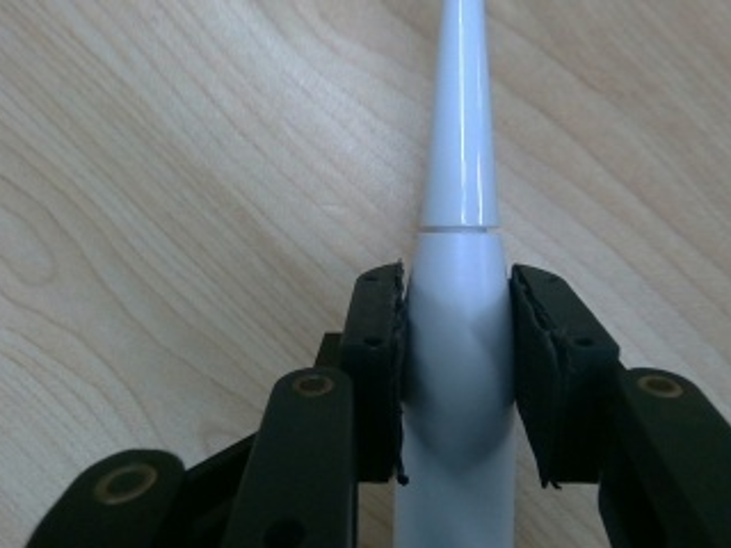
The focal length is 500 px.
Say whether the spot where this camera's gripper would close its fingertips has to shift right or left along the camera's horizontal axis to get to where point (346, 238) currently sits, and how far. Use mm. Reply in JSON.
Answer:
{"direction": "left", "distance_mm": 24}

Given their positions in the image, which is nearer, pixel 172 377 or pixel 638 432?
pixel 638 432

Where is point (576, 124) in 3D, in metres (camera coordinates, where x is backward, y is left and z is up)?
(-0.123, -0.055, 0.039)

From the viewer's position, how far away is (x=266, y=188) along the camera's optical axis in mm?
127

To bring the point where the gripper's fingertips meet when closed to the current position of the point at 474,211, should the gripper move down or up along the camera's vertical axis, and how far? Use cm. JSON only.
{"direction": "up", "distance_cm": 1.8}

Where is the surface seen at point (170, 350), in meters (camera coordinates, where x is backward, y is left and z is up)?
(-0.127, 0.048, -0.019)

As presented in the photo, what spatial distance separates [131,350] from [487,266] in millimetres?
91

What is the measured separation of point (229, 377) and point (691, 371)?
0.117m

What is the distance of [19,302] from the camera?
0.129m

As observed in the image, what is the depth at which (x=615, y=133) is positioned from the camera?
0.123 m

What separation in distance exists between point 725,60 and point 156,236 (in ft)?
0.504

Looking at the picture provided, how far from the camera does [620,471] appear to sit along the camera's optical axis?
0.066 metres

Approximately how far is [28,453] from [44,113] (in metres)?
0.084

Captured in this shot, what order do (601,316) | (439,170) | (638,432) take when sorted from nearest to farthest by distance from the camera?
1. (638,432)
2. (439,170)
3. (601,316)

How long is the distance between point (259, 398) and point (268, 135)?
6.6 centimetres

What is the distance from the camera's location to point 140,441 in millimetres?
127

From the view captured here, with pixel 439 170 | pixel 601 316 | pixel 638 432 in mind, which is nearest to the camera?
pixel 638 432

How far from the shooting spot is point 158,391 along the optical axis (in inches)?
5.00

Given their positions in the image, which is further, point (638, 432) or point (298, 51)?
point (298, 51)

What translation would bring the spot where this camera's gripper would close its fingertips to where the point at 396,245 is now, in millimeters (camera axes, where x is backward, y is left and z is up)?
(-14, 12, 14)

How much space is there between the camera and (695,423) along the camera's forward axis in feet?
0.190

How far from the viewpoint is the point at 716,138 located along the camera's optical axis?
0.121m

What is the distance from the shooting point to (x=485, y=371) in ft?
0.288

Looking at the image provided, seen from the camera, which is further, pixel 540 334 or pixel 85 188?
pixel 85 188

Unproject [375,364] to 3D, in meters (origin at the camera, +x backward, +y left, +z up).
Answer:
(-0.075, -0.002, -0.014)

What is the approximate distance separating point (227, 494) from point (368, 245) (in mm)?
71

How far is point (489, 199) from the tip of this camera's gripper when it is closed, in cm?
3.0
